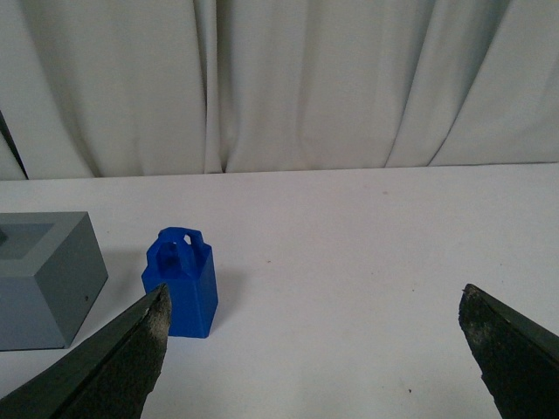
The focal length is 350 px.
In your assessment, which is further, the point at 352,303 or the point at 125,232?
the point at 125,232

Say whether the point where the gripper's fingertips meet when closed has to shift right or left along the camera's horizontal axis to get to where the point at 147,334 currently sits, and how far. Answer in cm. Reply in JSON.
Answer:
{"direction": "left", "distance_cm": 3.9}

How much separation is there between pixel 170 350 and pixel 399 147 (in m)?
0.485

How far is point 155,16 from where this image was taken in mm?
441

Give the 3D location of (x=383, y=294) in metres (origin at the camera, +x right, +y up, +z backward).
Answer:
(0.105, -0.083, -0.354)

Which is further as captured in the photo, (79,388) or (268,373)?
(268,373)

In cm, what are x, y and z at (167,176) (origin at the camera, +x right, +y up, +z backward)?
(-19.5, 6.4, -60.2)

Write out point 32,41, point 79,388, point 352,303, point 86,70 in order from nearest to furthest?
point 79,388 → point 352,303 → point 32,41 → point 86,70

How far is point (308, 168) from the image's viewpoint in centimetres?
62.0

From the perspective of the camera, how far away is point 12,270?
25.6 centimetres

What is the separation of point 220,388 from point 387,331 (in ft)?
0.500

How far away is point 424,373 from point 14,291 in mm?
322

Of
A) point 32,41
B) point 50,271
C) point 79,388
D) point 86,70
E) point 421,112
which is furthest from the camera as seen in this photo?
point 421,112

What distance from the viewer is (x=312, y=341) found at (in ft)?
0.992

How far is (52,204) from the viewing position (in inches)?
20.21

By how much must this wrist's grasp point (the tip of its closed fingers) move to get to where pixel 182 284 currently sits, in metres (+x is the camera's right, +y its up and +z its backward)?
(-0.084, -0.033, -0.171)

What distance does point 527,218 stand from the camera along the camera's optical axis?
481 mm

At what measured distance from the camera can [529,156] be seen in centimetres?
63.6

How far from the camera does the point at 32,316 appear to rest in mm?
273

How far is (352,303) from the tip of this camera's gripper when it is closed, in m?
0.259

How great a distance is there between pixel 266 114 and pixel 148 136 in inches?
7.61

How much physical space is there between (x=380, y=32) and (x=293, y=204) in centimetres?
27.1

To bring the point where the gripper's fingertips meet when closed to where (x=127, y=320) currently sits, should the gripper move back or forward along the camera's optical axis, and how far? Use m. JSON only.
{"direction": "back", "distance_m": 0.021}

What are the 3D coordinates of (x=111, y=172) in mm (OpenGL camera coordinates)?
(-291, 71, -598)

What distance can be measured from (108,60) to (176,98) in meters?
0.102

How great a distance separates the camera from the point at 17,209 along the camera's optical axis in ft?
1.636

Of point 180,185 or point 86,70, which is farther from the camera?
point 180,185
